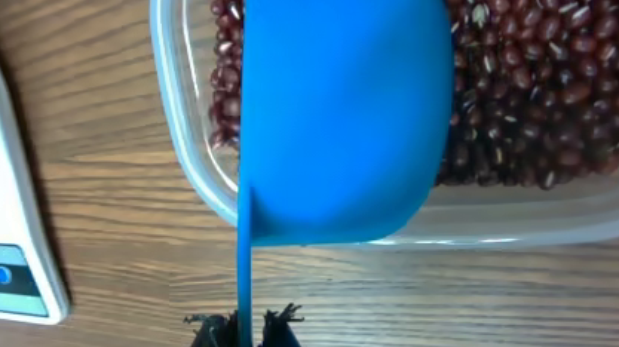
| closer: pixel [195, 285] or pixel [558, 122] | pixel [558, 122] |
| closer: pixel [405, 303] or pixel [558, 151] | pixel [558, 151] |
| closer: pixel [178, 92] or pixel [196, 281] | pixel [178, 92] |
